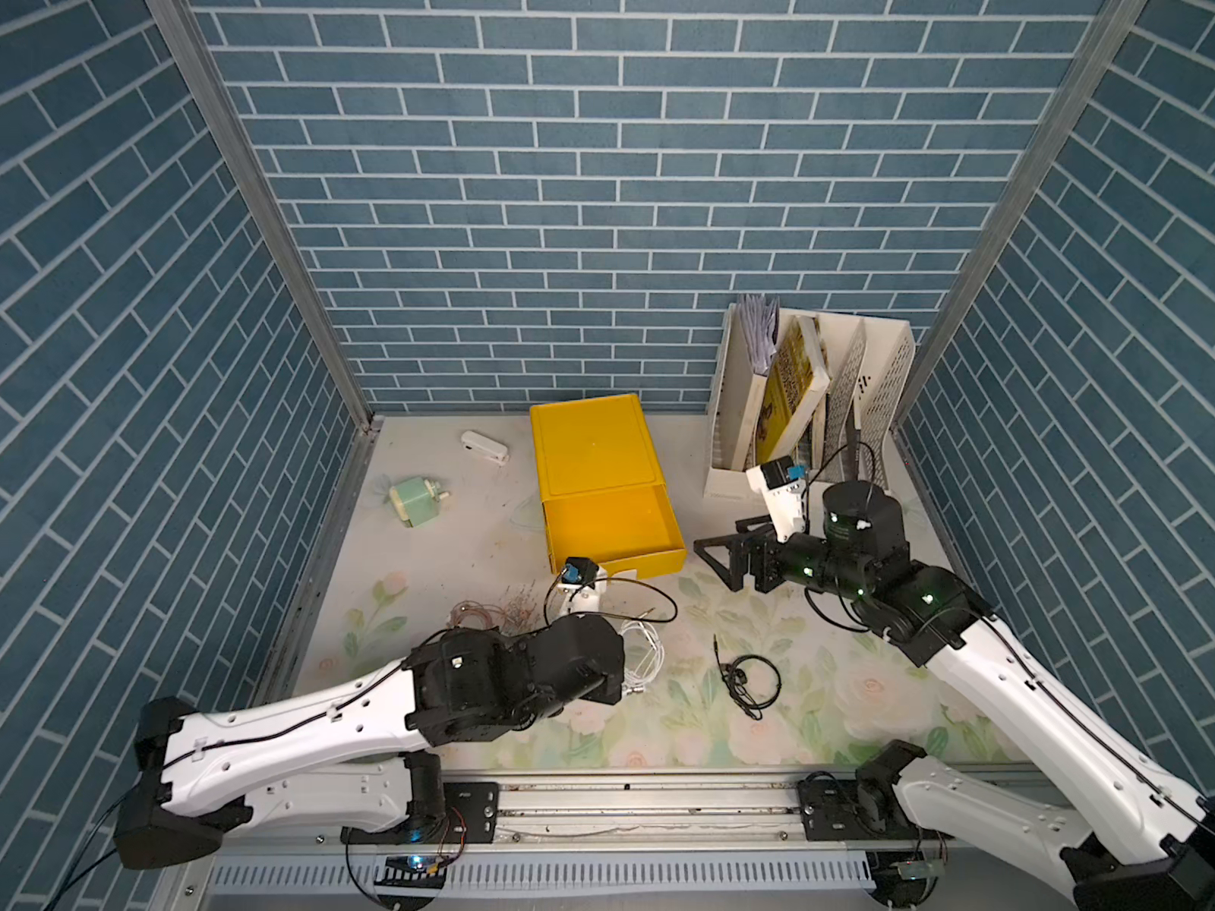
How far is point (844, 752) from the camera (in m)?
0.808
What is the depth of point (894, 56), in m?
0.757
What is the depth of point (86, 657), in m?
0.597
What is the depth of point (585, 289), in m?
1.036
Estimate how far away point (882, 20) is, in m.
0.730
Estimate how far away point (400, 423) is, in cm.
124.0
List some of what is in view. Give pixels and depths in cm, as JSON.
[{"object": "white stapler", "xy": [473, 442], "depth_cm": 115.1}, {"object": "green manual pencil sharpener", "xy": [417, 499], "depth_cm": 99.7}]
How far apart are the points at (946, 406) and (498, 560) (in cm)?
91.5
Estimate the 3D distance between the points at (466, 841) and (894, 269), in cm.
112.9
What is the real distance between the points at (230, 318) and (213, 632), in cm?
46.1
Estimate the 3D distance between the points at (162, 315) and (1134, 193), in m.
1.233
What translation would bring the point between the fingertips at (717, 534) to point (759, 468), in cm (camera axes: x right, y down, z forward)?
3.3, -8.6, -8.1
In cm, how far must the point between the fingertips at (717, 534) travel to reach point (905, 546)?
23.0
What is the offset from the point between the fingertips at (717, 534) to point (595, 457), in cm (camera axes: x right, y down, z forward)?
-16.0, -10.2, 15.4
